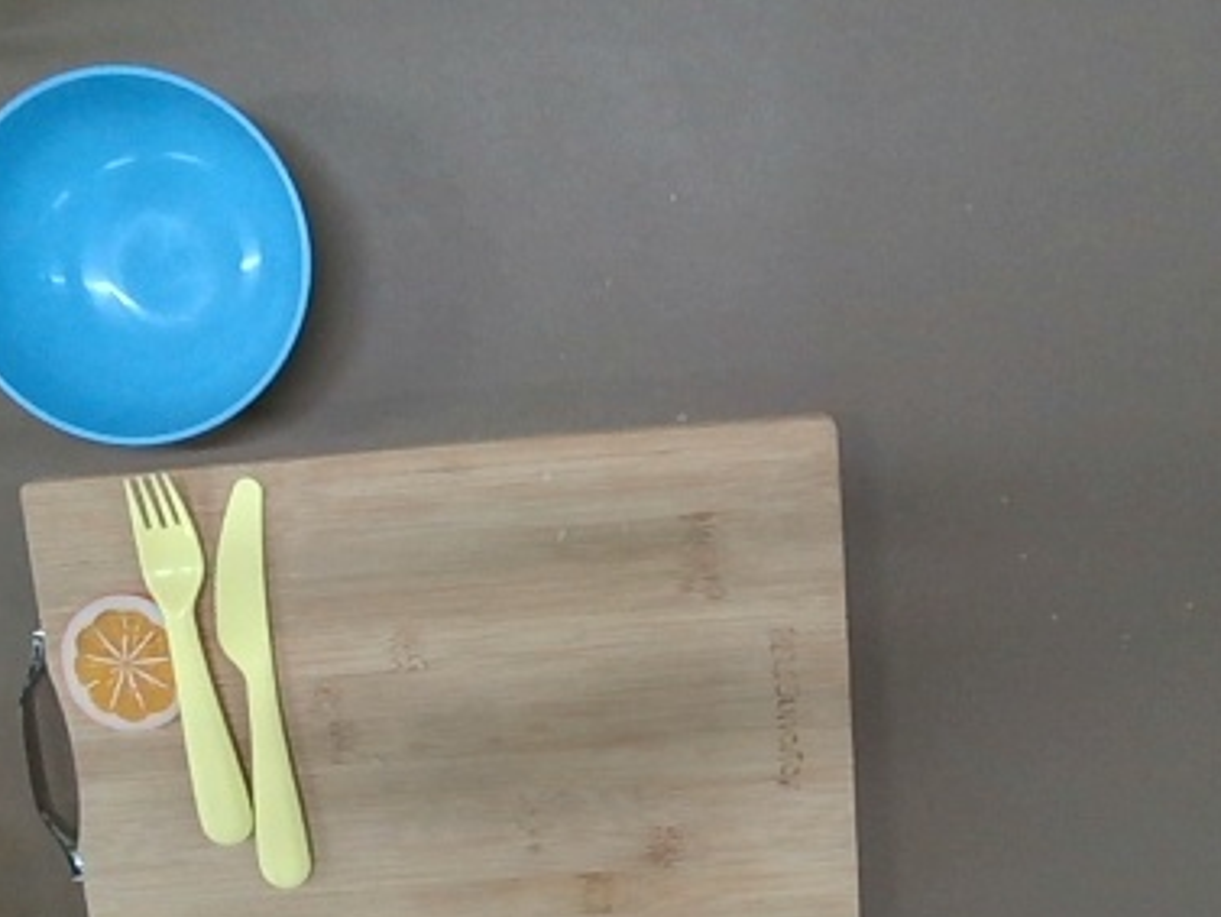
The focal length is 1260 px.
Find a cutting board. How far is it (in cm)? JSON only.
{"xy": [558, 652], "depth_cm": 51.2}
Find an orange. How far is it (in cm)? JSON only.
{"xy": [114, 659], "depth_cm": 51.4}
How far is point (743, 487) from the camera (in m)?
0.498
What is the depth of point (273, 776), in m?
0.521
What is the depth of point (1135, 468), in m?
0.507
